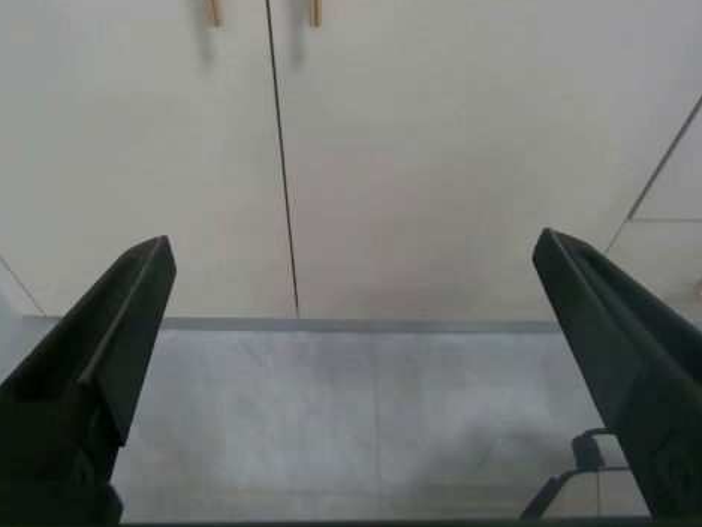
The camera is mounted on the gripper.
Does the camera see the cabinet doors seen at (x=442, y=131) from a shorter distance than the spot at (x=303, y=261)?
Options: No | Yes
Yes
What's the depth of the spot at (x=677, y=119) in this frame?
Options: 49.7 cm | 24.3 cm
49.7 cm
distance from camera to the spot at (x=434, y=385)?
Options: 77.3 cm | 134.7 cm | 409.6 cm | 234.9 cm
77.3 cm
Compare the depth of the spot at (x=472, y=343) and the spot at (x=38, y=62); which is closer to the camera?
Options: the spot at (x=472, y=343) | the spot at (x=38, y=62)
the spot at (x=38, y=62)
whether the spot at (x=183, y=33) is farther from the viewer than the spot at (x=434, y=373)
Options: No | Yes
No
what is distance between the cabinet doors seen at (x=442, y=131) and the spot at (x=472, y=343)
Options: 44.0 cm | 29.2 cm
44.0 cm
